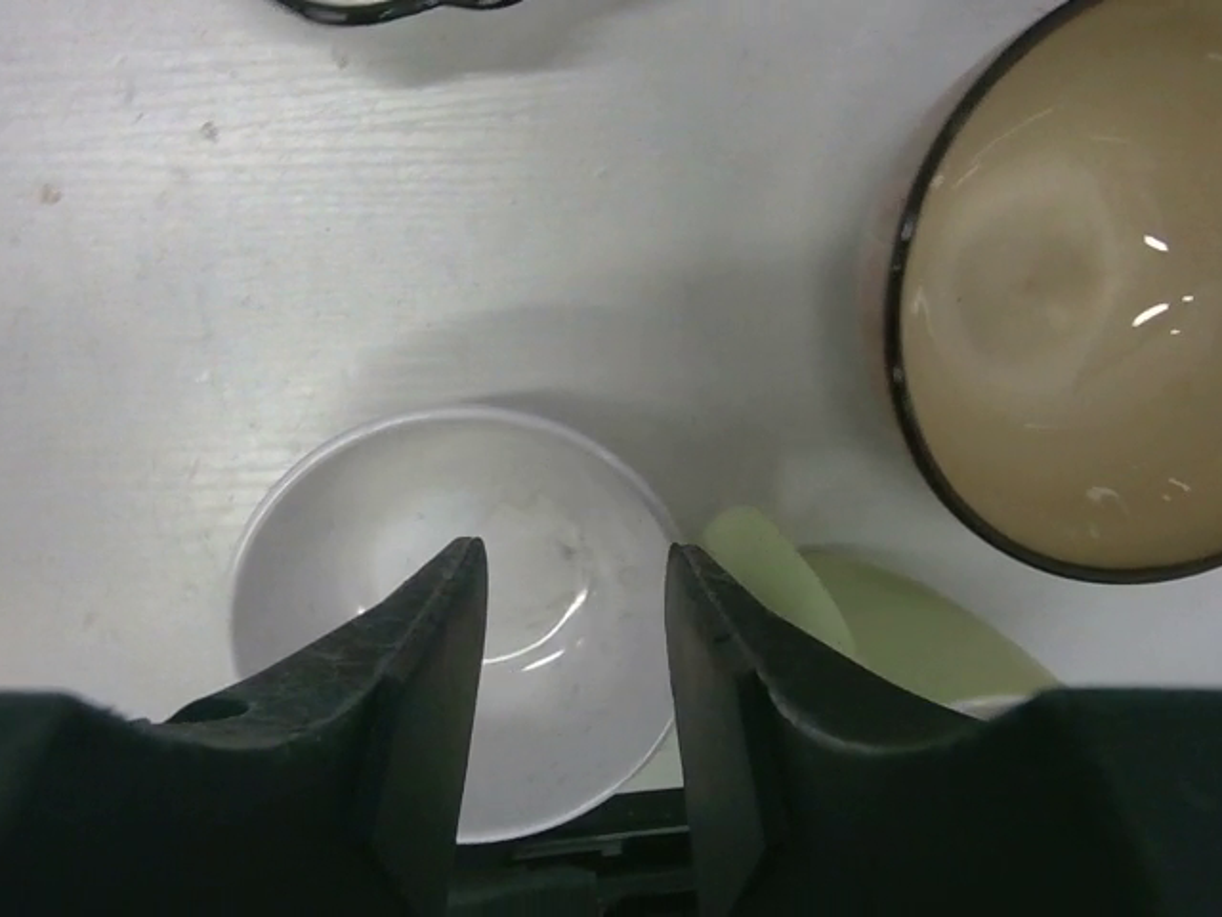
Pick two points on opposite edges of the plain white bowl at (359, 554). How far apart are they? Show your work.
Actual size: about 11.0 cm
Edge pixels: (295, 466), (661, 741)
Apparent size = sqrt((661 - 295)^2 + (741 - 466)^2) = 458 px
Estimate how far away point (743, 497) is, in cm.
24.5
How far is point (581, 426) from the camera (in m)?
0.235
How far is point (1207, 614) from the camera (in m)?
0.269
